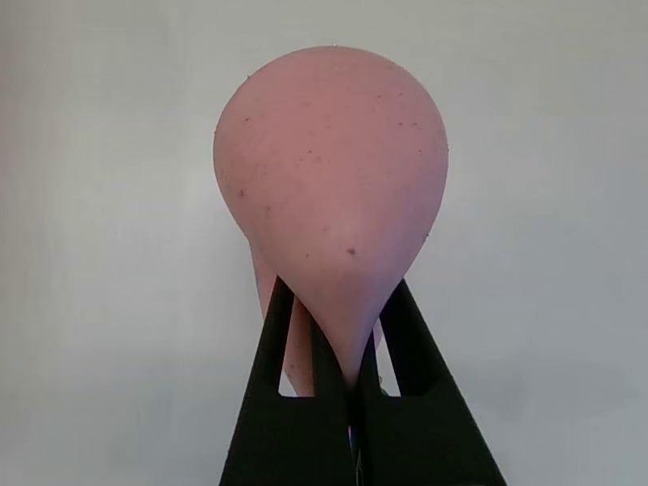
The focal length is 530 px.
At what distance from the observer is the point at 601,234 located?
0.25m

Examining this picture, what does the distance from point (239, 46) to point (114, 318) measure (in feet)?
0.39

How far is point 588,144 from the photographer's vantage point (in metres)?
0.25

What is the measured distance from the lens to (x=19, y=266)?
181mm

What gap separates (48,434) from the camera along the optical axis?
180 millimetres

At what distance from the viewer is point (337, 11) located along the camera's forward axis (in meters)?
0.22

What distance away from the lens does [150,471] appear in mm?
189

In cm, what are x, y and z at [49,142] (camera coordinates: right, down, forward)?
(-10.5, -4.0, 18.7)

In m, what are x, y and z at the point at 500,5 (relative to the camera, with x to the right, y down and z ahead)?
(0.077, -0.104, 0.241)

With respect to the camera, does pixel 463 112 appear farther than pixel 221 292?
Yes

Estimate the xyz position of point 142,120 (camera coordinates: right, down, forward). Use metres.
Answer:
(-0.071, -0.048, 0.197)

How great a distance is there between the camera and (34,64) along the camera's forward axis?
18.7cm

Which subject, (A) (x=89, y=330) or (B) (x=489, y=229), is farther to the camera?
(B) (x=489, y=229)

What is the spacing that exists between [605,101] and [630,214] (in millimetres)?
52

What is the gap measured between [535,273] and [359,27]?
129 mm

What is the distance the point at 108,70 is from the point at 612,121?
0.22m

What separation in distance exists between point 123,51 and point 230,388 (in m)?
0.14

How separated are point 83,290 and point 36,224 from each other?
3.1cm

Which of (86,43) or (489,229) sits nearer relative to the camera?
(86,43)

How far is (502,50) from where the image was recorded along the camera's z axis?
0.24 m

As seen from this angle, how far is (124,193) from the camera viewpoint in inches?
7.61
